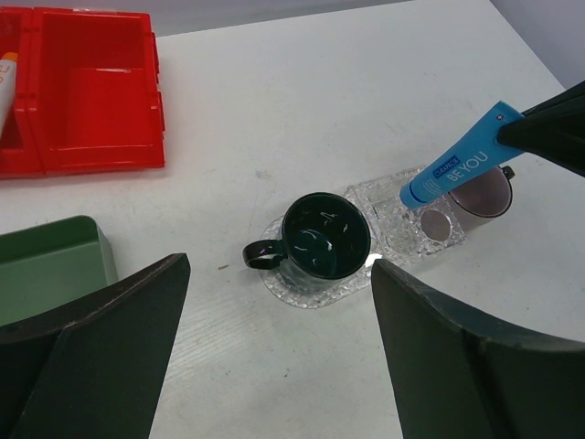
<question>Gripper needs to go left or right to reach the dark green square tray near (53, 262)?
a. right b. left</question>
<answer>b</answer>
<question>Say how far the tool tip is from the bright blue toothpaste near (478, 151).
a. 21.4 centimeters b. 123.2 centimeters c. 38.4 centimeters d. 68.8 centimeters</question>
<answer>a</answer>
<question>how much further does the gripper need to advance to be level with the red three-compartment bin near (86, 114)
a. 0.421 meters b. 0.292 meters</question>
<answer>b</answer>
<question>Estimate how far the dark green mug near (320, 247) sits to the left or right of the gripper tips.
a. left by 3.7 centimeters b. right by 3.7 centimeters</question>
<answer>b</answer>
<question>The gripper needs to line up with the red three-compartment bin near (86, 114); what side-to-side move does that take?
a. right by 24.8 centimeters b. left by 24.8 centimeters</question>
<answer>b</answer>
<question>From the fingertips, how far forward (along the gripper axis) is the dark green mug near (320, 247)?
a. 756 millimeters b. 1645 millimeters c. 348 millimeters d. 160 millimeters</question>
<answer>d</answer>
